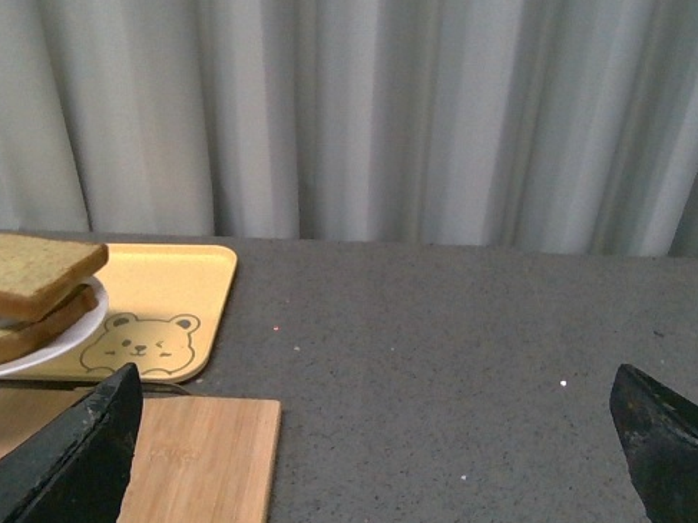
[INFO] L/R offset to the plate at pixel (x=75, y=327): Left: 7.7in
